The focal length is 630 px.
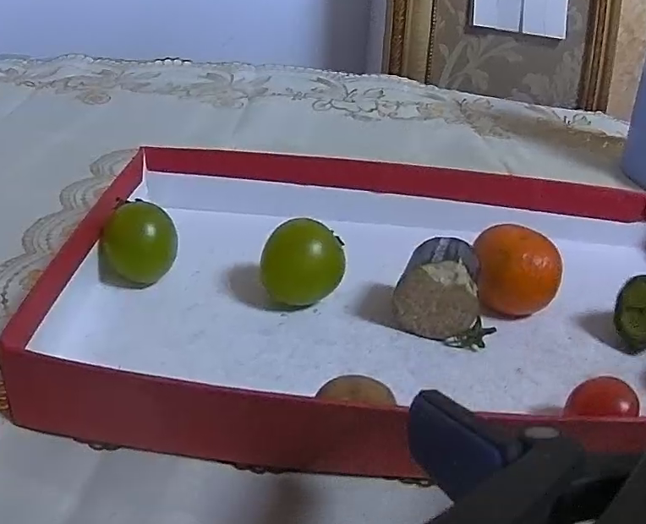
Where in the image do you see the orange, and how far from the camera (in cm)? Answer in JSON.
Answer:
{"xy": [517, 270], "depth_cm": 26.7}

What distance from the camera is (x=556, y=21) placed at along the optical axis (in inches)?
36.19

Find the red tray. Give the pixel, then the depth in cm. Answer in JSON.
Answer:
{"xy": [187, 426], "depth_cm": 17.7}

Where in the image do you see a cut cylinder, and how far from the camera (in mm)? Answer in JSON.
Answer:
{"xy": [440, 291], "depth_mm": 241}

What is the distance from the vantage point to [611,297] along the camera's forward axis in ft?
1.00

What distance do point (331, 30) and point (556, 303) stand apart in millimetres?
789

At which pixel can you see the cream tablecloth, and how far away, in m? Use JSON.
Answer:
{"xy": [52, 130], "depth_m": 0.447}

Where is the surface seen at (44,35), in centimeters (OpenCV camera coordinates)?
(-43.2, -36.4, 88.3)

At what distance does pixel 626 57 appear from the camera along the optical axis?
99.9 centimetres

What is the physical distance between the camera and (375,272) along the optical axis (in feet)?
0.98

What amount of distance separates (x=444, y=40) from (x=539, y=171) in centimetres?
51.8

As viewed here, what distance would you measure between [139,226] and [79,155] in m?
0.18

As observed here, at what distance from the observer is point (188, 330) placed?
0.799ft

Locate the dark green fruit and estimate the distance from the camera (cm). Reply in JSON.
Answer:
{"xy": [643, 312], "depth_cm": 25.4}

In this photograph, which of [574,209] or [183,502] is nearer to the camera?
[183,502]

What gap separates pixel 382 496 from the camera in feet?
0.60

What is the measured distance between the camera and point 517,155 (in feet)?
1.64

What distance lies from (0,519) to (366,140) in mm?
396

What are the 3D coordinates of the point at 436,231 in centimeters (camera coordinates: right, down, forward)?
(6.3, -1.6, 34.3)

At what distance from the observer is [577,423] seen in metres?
0.17

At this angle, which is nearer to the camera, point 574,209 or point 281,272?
point 281,272

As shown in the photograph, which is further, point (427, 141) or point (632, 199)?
point (427, 141)
